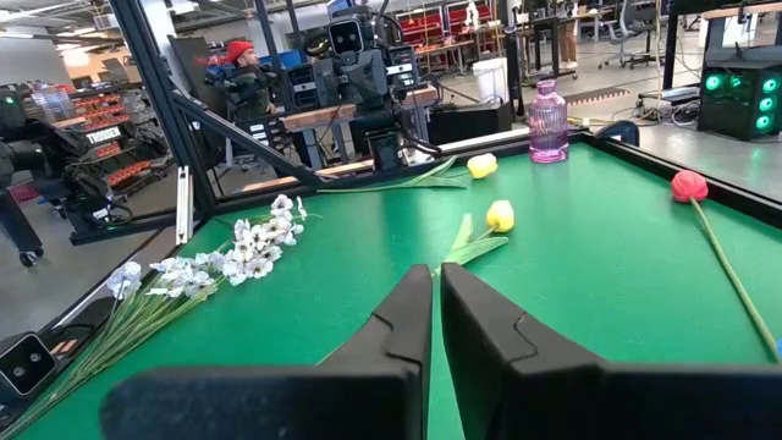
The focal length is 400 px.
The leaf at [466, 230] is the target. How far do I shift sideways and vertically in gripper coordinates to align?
Right by 8.5 cm, down by 13.3 cm
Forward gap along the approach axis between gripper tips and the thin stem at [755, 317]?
14.7 cm
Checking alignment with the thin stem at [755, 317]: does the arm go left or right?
Right
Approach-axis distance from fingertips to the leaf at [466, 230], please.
35.9 cm
